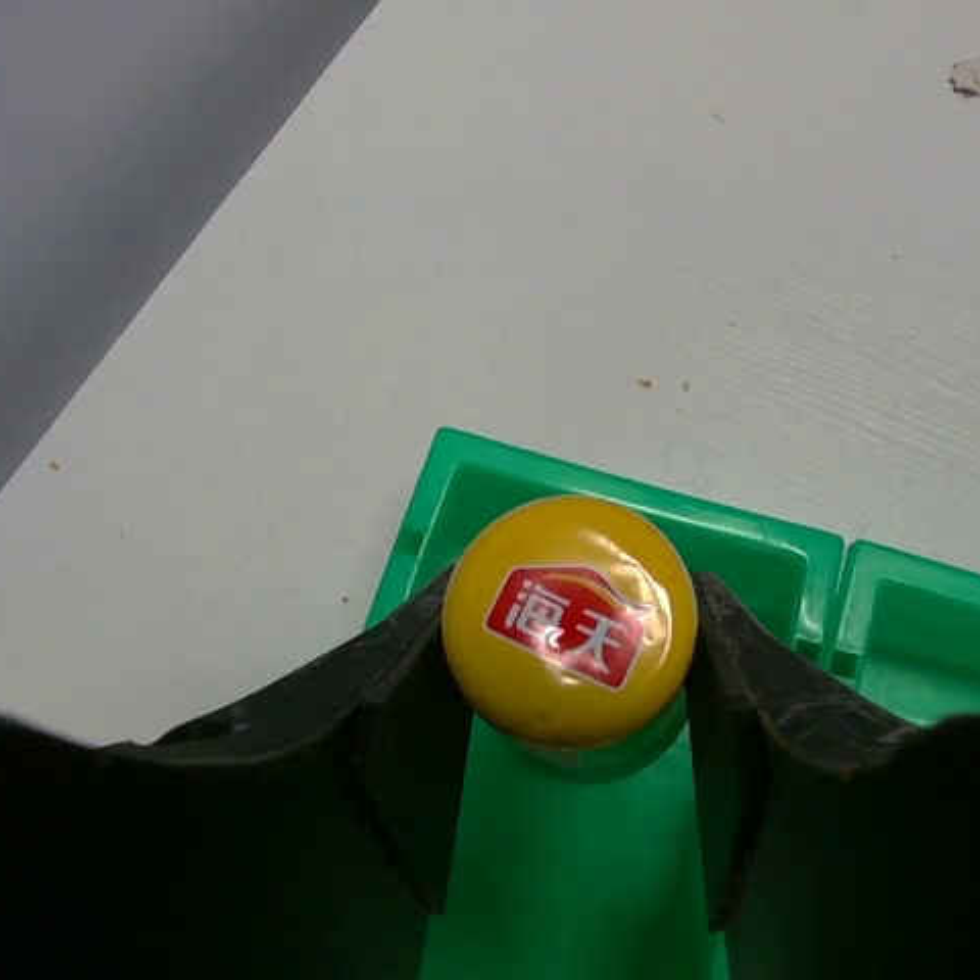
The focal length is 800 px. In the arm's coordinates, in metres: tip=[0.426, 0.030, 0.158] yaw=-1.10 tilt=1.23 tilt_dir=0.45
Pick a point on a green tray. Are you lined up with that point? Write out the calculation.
Green tray: pixel (574, 878)
Where the gripper would land if it went straight down: (582, 587)
Offset right in the picture ≈ 0.000 m
Offset up in the picture ≈ -0.065 m
Picture right, in the arm's axes = (cos(yaw), sin(yaw)) = (cos(-1.10), sin(-1.10)) = (0.454, -0.891)
Picture up, in the arm's axes = (-sin(yaw), cos(yaw)) = (0.891, 0.454)
Move = offset right · picture right + offset up · picture up = 0.000 · (0.454, -0.891) + (-0.065) · (0.891, 0.454) = (-0.058, -0.030) m
New position = tip + move = (0.426, 0.030) + (-0.058, -0.030) = (0.368, 0.000) m
Distance to move = √((-0.058)² + (-0.030)²) = 0.065 m
Lined up (within 0.02 m)? 0.065 ≥ 0.02, so no
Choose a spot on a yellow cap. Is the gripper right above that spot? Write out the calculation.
Yellow cap: pixel (570, 613)
Where the gripper would land if it went straight down: (582, 587)
Offset right in the picture ≈ -0.002 m
Offset up in the picture ≈ -0.015 m
Picture right, in the arm's axes = (cos(yaw), sin(yaw)) = (cos(-1.10), sin(-1.10)) = (0.454, -0.891)
Picture up, in the arm's axes = (-sin(yaw), cos(yaw)) = (0.891, 0.454)
Move = offset right · picture right + offset up · picture up = -0.002 · (0.454, -0.891) + (-0.015) · (0.891, 0.454) = (-0.014, -0.005) m
New position = tip + move = (0.426, 0.030) + (-0.014, -0.005) = (0.412, 0.025) m
Distance to move = √((-0.014)² + (-0.005)²) = 0.015 m
Lined up (within 0.02 m)? 0.015 < 0.02, so yes
